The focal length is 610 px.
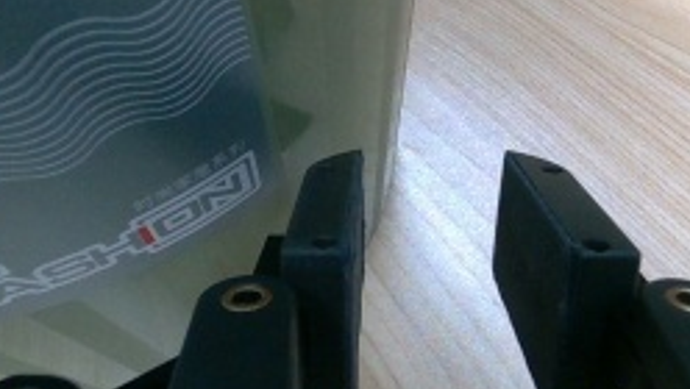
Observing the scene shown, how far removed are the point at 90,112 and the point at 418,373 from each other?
0.116m

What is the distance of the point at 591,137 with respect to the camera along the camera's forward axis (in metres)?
0.191

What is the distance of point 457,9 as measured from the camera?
227 millimetres

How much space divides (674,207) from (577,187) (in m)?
0.108

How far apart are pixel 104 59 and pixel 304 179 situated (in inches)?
1.50

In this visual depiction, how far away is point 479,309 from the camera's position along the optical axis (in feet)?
0.540

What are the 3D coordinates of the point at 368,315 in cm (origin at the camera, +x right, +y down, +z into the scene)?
(0.7, 3.3, 16.7)

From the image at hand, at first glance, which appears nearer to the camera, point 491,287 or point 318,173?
point 318,173

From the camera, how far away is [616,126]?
0.632ft

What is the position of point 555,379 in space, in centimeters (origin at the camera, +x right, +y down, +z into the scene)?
(2.8, 2.4, 7.9)

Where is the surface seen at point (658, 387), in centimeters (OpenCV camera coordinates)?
(3.3, 2.1, 6.3)

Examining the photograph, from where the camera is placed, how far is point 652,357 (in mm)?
65

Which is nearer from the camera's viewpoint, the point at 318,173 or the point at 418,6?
the point at 318,173

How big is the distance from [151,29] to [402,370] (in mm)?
119

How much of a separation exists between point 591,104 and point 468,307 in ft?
0.277

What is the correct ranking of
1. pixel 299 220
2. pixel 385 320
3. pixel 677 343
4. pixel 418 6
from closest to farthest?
pixel 677 343 → pixel 299 220 → pixel 385 320 → pixel 418 6

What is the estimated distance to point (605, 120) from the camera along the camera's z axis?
19.4cm

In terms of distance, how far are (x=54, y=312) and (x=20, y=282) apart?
18mm

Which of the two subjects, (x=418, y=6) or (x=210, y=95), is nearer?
(x=210, y=95)

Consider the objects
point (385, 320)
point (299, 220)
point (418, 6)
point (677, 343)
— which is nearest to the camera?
point (677, 343)

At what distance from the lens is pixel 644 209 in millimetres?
176

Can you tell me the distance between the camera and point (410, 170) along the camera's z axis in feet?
0.625

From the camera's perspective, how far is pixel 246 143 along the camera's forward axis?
91mm
